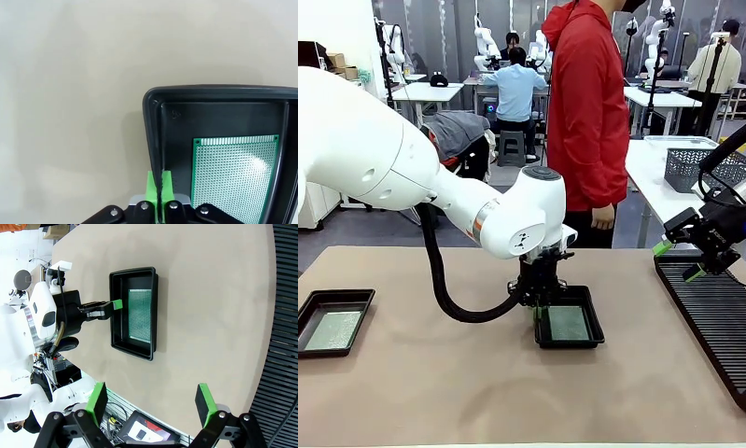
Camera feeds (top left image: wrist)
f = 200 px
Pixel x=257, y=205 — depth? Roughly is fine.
17 cm.
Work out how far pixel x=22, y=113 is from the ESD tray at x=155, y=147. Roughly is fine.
13 cm.
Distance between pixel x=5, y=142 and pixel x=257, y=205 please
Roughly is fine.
26 cm.
